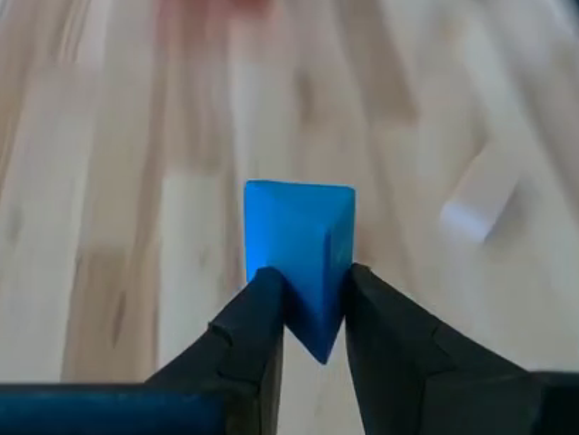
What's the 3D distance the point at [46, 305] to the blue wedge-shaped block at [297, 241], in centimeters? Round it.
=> 18 centimeters
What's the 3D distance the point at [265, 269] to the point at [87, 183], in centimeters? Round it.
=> 19 centimeters
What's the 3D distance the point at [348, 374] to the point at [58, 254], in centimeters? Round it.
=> 16 centimeters
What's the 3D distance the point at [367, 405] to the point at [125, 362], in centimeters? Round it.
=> 17 centimeters
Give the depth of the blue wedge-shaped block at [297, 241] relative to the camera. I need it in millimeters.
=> 101 millimeters
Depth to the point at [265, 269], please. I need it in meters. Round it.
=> 0.10 meters
